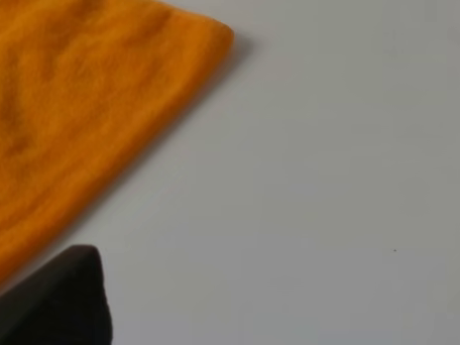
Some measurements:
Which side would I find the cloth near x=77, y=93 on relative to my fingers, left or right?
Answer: Left, I think.
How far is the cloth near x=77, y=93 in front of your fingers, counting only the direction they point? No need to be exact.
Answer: 317 mm in the pointing direction.
